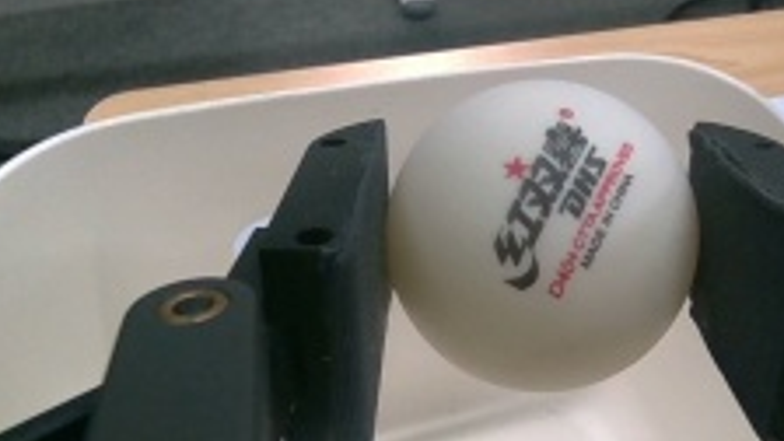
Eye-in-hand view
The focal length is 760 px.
[INFO] deeper object, the white bin at column 12, row 236 vs the white ping-pong ball at column 544, row 236: The white bin
[INFO] object width the white ping-pong ball at column 544, row 236: 4.2 centimetres
[INFO] distance the white bin at column 12, row 236 to the white ping-pong ball at column 544, row 236: 11.9 centimetres
